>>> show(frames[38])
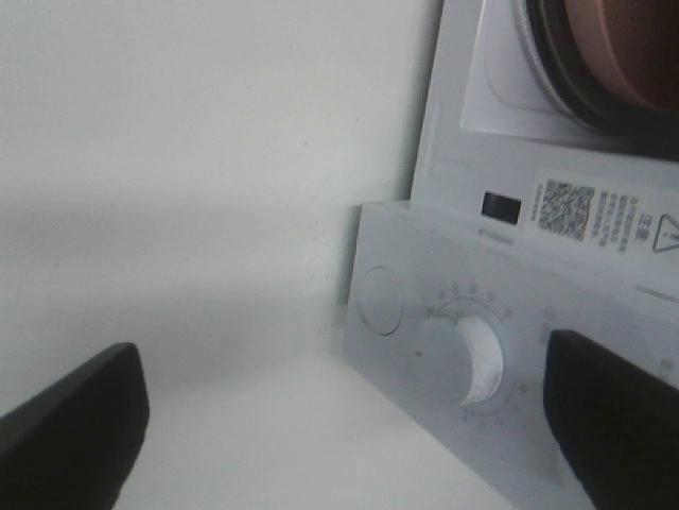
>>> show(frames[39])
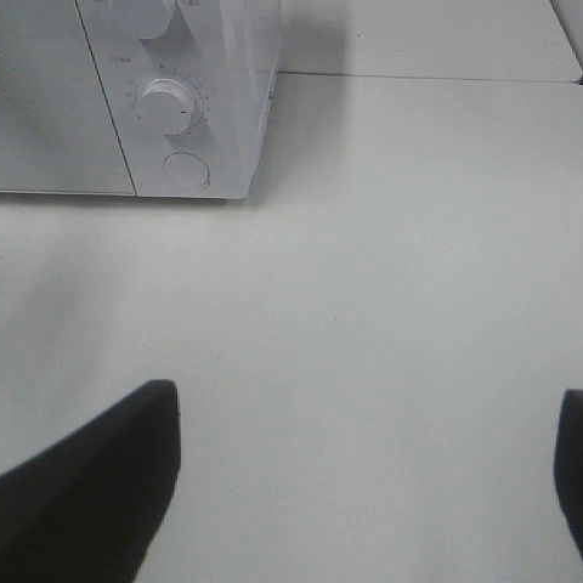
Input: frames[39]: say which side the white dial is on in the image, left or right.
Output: left
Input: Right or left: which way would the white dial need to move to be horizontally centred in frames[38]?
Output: left
